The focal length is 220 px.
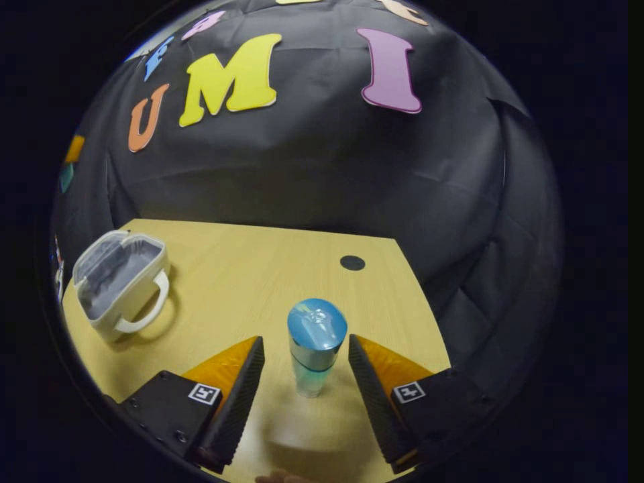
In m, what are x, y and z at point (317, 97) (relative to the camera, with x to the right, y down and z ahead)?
(-0.001, -0.453, 0.487)

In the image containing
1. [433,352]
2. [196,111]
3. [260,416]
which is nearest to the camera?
[260,416]

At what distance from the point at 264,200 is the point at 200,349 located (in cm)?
51.4

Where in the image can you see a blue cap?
(314, 345)

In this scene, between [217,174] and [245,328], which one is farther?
[217,174]

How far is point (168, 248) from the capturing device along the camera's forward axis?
519 millimetres

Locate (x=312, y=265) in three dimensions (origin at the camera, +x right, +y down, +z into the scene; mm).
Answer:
(-22, 63, 510)

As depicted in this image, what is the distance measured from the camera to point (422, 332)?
0.337 m

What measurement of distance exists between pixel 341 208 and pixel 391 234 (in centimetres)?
19.8

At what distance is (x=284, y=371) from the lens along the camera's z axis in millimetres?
255

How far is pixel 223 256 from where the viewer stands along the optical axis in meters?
0.512

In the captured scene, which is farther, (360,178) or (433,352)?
(360,178)

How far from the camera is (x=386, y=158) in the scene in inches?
22.75

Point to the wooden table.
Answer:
[252, 268]

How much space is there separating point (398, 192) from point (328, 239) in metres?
0.269

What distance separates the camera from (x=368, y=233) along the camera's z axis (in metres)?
0.713

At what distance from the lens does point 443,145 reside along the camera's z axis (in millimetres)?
542

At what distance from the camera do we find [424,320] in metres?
0.364

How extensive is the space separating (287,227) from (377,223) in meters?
0.288
